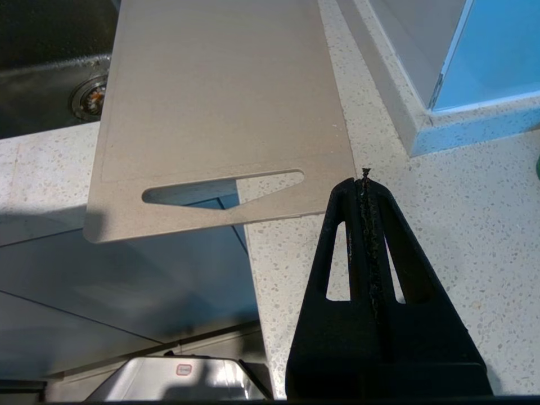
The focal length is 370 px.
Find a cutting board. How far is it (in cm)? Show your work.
Location: (223, 106)
Opposite edges: (101, 123), (337, 92)
Apparent span = sqrt((337 - 101)^2 + (123 - 92)^2) = 238 px
Real span: about 24.4 cm
Depth = focal length * real span / apparent span = 370 * 24.4 / 238 = 37.9 cm
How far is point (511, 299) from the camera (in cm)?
28.2
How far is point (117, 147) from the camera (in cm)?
35.7
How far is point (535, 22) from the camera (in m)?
0.259
